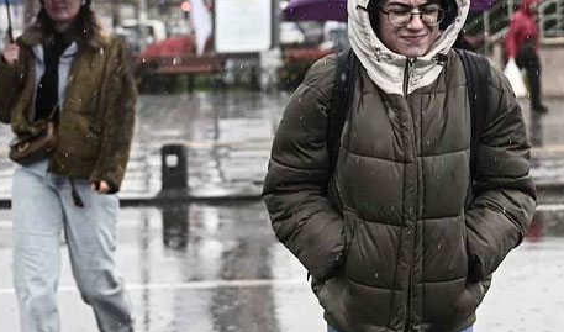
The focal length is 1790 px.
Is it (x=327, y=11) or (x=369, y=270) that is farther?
(x=327, y=11)

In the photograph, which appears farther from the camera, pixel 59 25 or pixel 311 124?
pixel 59 25

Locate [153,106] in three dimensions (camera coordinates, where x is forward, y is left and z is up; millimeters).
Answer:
(29359, 2098, 968)

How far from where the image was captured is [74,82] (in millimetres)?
7563

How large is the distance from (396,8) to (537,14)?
25.0 meters

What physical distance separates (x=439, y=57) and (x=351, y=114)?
0.27 meters

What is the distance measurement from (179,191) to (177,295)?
5171 millimetres

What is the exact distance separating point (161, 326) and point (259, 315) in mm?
579

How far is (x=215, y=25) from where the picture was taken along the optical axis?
3547cm

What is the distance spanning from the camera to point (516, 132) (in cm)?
475

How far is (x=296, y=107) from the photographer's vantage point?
15.1 feet

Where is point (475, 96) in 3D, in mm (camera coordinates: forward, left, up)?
(4631, -502, 179)

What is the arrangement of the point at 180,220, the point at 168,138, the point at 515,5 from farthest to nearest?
the point at 515,5, the point at 168,138, the point at 180,220

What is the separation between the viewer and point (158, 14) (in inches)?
3056

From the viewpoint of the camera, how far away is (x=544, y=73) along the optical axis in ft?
94.0

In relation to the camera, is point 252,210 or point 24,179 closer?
point 24,179

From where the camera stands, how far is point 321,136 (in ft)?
15.1

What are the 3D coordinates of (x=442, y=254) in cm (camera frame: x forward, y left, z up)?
(452, -41, -22)

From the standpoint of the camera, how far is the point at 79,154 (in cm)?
750

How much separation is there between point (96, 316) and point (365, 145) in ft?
12.5

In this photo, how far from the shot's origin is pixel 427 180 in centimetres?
450

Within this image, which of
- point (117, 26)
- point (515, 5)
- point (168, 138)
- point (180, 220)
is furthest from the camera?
point (117, 26)

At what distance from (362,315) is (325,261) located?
6.7 inches
